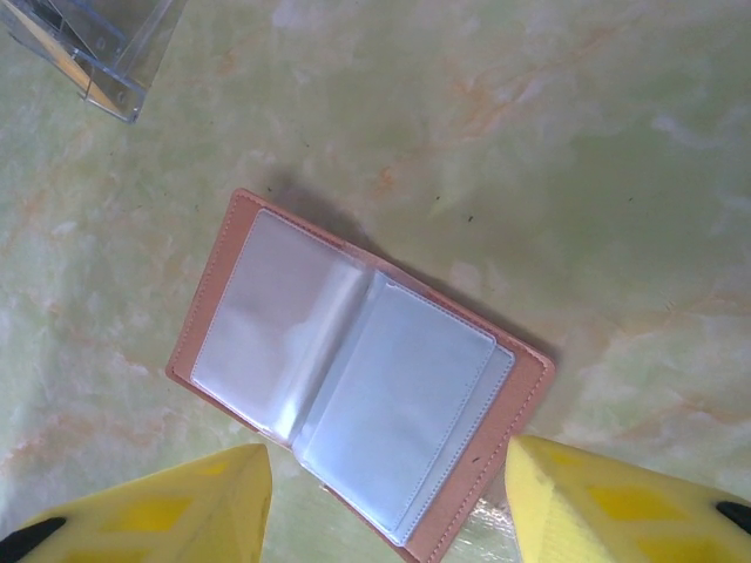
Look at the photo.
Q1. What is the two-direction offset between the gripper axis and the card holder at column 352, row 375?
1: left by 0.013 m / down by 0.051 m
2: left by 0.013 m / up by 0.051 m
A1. 1: left by 0.013 m / down by 0.051 m

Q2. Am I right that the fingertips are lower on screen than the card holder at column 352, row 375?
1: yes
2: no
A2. 1: yes

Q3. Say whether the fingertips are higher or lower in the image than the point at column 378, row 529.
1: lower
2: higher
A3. 2: higher

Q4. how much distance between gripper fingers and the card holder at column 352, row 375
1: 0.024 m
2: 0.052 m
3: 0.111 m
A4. 3: 0.111 m

